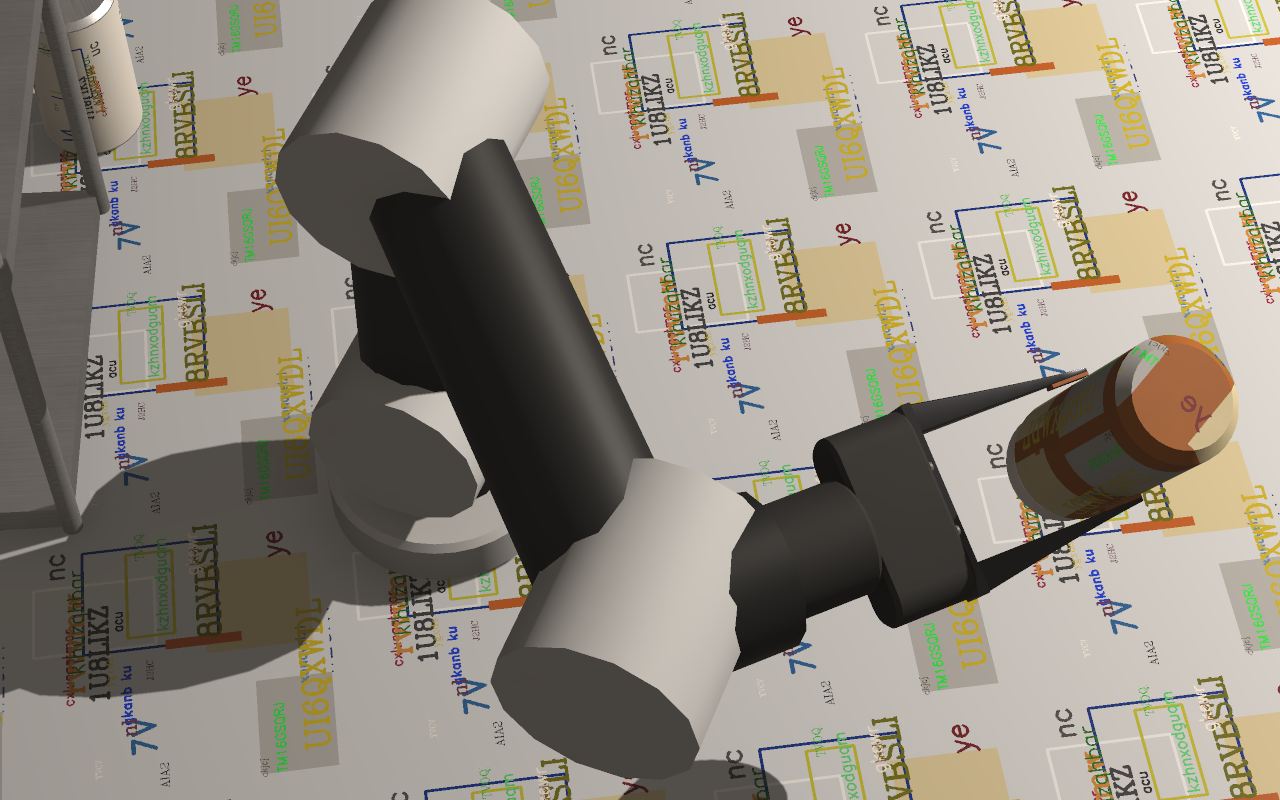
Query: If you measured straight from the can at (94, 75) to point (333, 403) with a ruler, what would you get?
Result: 0.37 m
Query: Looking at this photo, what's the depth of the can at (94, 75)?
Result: 1.83 m
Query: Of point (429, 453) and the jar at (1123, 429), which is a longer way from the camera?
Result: point (429, 453)
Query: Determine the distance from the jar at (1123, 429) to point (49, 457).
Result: 0.64 m
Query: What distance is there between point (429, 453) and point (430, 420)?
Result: 0.03 m
